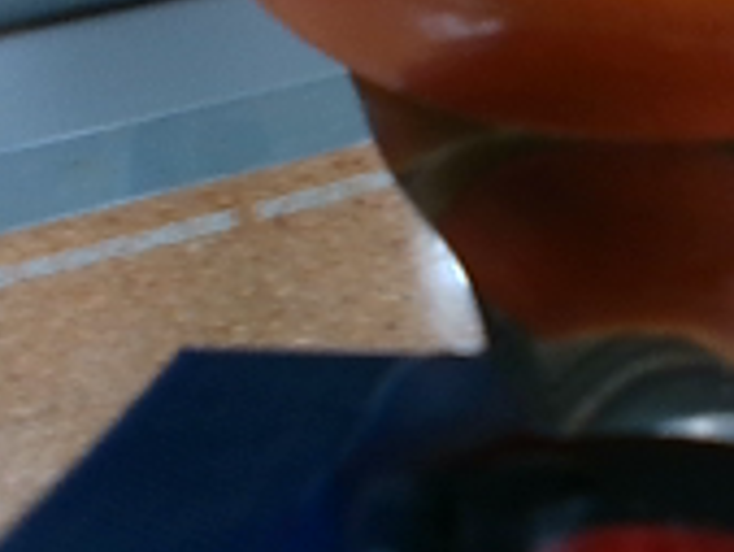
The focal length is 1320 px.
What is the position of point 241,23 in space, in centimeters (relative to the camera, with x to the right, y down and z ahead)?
(-1.6, -3.2, 16.8)

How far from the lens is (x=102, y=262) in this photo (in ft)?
0.769

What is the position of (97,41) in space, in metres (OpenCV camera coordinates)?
(-0.033, -0.029, 0.166)

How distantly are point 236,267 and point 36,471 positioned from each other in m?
0.047

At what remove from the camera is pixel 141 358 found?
23.3cm

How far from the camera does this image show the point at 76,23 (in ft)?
0.544

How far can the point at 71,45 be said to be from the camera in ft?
0.544

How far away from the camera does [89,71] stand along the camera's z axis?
16.7cm

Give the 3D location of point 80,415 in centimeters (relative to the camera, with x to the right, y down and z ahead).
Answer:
(-4.8, 2.3, 23.2)

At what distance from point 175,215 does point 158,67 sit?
2.78 inches

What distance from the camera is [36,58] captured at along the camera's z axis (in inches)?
6.52

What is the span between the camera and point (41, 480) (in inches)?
9.07

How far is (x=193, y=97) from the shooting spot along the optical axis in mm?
169

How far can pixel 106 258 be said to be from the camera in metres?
0.234
